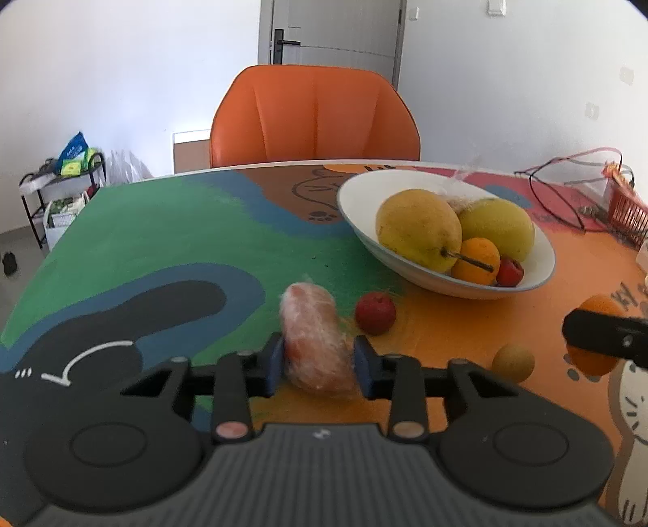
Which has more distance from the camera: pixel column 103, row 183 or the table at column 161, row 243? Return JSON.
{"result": "pixel column 103, row 183"}
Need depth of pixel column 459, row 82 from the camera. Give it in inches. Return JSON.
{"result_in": 43.9}
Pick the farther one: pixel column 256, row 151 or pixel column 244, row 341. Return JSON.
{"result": "pixel column 256, row 151"}
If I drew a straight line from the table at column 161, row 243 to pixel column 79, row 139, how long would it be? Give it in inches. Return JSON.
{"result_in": 72.1}
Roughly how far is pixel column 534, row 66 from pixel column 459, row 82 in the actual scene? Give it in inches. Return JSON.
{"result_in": 18.3}
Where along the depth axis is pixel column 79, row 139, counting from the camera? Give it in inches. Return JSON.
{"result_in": 49.6}
